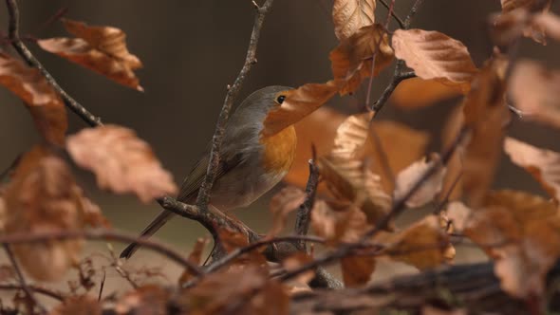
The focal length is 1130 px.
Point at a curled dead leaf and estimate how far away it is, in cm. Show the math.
Pixel: (45, 213)
Endpoints: (39, 147), (50, 280)
Size in pixels = √((50 - 39)² + (280 - 147)²) = 133 px
Actual size ≈ 6.8 cm
Distance = focal length · actual size / size in pixels = 1130 · 6.8 / 133 = 57.8 cm
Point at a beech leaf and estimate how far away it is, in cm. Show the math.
Pixel: (121, 161)
Endpoints: (73, 135), (175, 193)
Size in pixels = √((175 - 73)² + (193 - 135)²) = 117 px
Actual size ≈ 6.1 cm
Distance = focal length · actual size / size in pixels = 1130 · 6.1 / 117 = 58.9 cm
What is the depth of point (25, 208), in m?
0.578
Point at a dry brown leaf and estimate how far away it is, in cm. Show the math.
Pixel: (483, 131)
Endpoints: (474, 205), (494, 59)
Size in pixels = √((494 - 474)² + (205 - 59)²) = 147 px
Actual size ≈ 7.2 cm
Distance = focal length · actual size / size in pixels = 1130 · 7.2 / 147 = 55.3 cm
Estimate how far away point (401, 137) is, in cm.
82.7
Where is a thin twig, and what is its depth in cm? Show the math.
Pixel: (382, 221)
Endpoints: (282, 280), (468, 130)
Size in pixels = √((468 - 282)² + (280 - 130)²) = 239 px
Actual size ≈ 12.6 cm
Distance = focal length · actual size / size in pixels = 1130 · 12.6 / 239 = 59.6 cm
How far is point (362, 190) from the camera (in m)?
0.655
